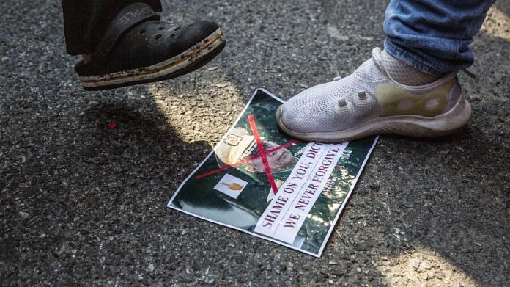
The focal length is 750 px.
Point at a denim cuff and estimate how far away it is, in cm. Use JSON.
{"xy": [414, 58], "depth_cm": 102.2}
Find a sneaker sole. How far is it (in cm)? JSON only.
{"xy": [393, 126], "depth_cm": 108.9}
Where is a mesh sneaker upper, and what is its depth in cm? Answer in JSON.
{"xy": [354, 106], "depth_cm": 106.5}
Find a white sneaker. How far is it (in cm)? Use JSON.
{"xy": [374, 106], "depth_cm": 106.7}
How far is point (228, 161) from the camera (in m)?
1.064
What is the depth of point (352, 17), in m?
1.396
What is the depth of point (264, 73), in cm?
124.3
